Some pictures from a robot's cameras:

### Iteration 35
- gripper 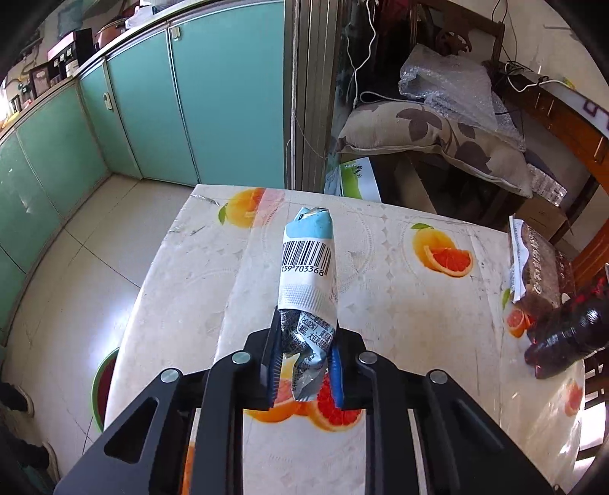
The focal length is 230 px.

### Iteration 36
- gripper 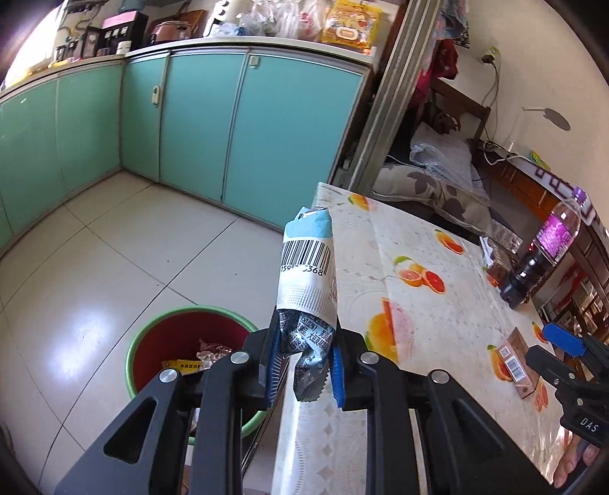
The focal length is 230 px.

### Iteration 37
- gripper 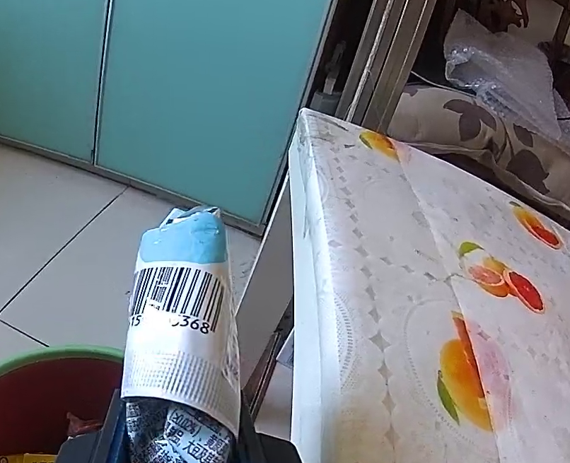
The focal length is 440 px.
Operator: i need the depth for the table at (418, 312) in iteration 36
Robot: 0.218 meters
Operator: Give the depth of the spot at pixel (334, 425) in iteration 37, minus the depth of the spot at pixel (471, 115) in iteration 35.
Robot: -0.196 meters
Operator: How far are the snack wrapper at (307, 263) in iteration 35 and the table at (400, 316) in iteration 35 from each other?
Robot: 0.101 meters
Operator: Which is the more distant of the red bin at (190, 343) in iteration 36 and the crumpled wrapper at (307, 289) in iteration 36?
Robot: The red bin
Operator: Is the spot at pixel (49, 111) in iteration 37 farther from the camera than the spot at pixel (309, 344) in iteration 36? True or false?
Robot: True
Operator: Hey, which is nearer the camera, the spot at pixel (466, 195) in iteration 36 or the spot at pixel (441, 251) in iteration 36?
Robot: The spot at pixel (441, 251) in iteration 36
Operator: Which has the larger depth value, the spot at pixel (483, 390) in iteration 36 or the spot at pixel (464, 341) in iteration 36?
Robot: The spot at pixel (464, 341) in iteration 36
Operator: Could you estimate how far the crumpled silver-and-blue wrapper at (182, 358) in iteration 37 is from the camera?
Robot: 0.082 meters
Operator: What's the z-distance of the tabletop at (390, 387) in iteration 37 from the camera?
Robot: 0.161 meters
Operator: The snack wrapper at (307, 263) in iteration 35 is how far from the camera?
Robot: 0.095 meters
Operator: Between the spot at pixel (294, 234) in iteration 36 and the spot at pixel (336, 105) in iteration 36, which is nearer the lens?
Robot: The spot at pixel (294, 234) in iteration 36
